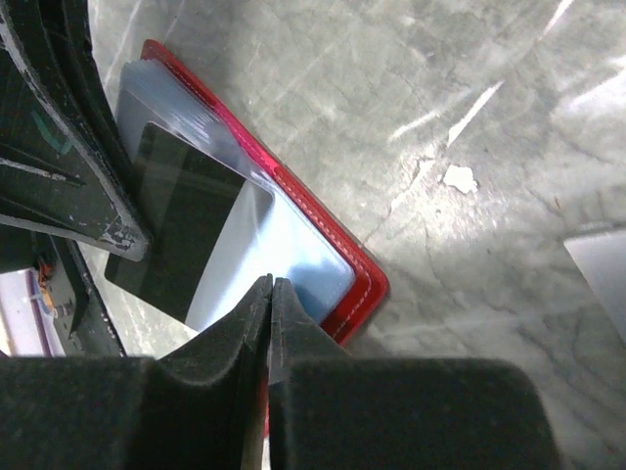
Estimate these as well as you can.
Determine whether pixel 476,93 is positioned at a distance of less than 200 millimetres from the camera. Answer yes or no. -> Yes
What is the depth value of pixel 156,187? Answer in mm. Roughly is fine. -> Around 169 millimetres
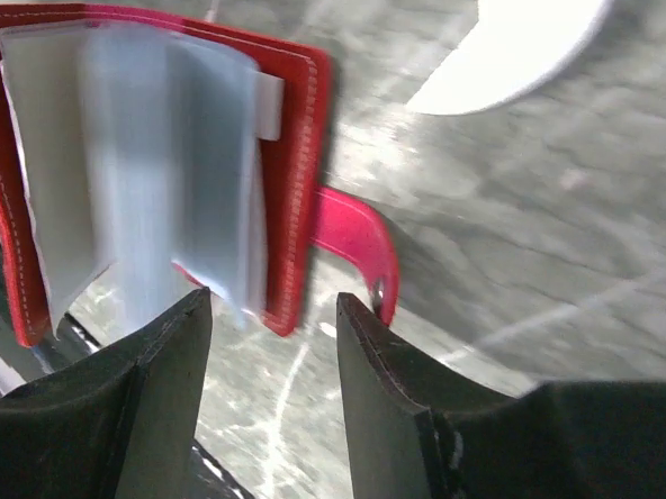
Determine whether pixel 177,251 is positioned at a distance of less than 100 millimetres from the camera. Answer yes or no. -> No
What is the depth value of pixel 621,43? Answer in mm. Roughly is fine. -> Around 104 millimetres
